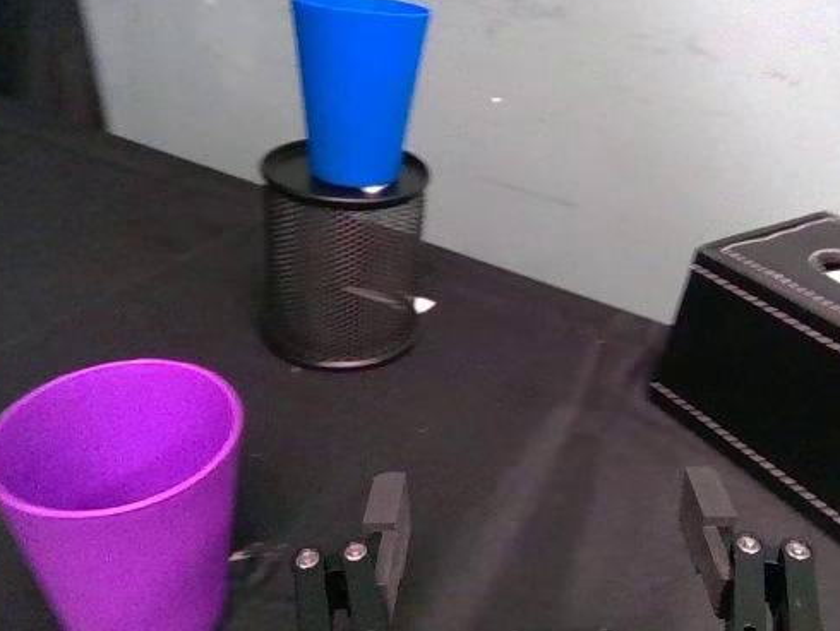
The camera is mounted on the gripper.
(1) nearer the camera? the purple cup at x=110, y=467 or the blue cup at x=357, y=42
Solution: The purple cup.
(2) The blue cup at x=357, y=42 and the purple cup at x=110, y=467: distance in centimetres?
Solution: 18.7 cm.
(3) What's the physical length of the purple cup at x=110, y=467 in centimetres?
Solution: 9.2 cm.
